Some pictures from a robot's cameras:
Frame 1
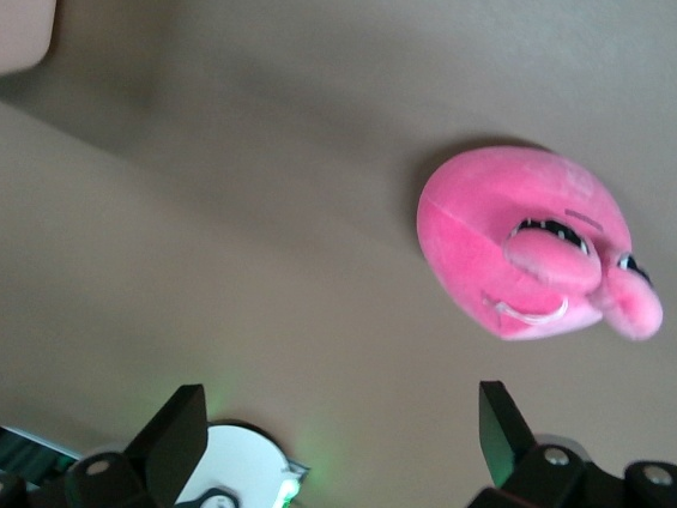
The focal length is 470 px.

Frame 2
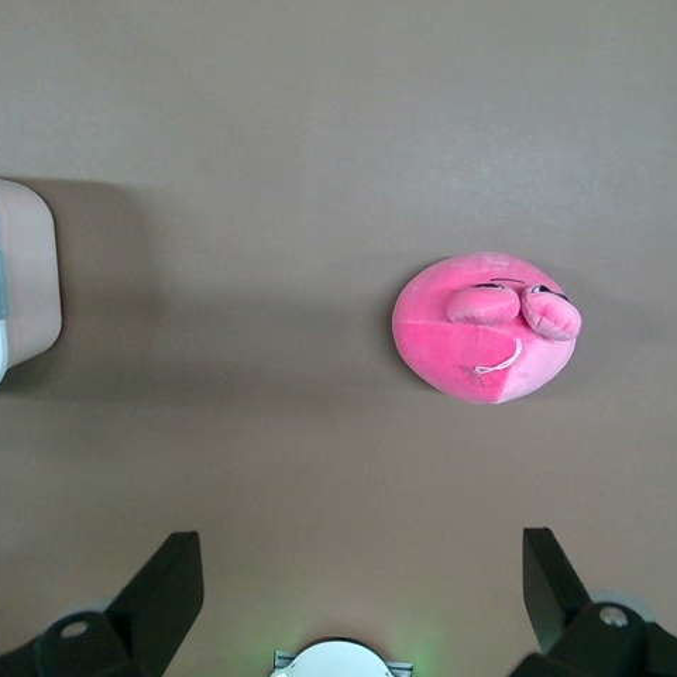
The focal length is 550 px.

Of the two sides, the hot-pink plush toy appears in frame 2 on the right.
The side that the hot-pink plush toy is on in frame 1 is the right.
